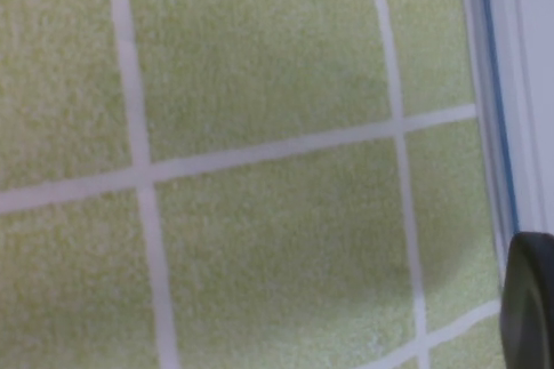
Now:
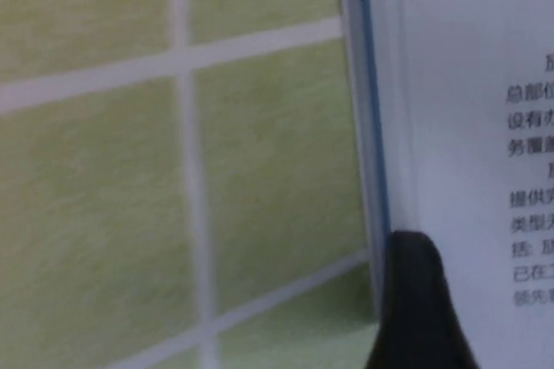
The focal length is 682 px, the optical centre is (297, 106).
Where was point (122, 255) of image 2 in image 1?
[332, 48]
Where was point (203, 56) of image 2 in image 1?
out of view
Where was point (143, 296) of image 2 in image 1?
[346, 89]
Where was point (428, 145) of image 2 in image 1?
out of view
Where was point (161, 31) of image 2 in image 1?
out of view
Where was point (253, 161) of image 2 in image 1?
out of view
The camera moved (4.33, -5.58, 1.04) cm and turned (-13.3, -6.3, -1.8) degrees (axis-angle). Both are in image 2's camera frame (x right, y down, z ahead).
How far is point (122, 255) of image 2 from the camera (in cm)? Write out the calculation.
Match in image 1: (332, 48)
Lens distortion: small
Corrected for the turn = (332, 48) rotated by (13.3, 6.3, 1.8) degrees = (416, -117)
Parallax in y = -117 - 255 = -372 px
Pixels from centre = -117 - 106 = -223 px
Depth = (focal length × move down - pixels from centre × move ahead) / parallax = (682 × (-5.58) - (-223) × 1.04) / (-372) = (-3805.56 - (-231.92)) / (-372) = -3573.64 / (-372) = 9.6 cm
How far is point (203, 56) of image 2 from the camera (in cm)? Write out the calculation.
Match in image 1: out of view, so can't triangulate
Depth by eye ≈ 9.8 cm
